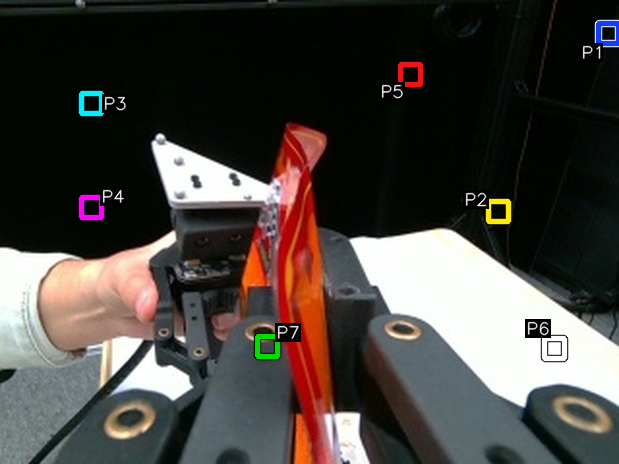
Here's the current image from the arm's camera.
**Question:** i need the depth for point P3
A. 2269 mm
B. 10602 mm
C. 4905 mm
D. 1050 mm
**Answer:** D.

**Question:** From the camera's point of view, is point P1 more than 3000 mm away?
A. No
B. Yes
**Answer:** A.

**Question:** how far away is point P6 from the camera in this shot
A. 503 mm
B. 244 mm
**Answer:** A.

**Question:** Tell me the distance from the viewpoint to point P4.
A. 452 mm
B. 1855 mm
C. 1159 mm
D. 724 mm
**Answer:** C.

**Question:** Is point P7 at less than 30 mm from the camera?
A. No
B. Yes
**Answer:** A.

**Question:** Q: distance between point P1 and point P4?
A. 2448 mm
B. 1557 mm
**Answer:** B.

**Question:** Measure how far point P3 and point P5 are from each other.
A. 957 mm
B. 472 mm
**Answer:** A.

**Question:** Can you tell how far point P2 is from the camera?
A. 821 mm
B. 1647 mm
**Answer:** B.

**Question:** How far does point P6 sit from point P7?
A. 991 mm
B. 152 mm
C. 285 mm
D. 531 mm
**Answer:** D.

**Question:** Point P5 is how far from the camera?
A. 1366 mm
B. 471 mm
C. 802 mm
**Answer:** A.

